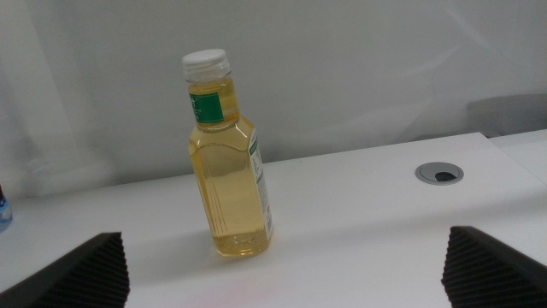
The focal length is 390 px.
[INFO] fingertips to the yellow-liquid bottle: 22.2 cm
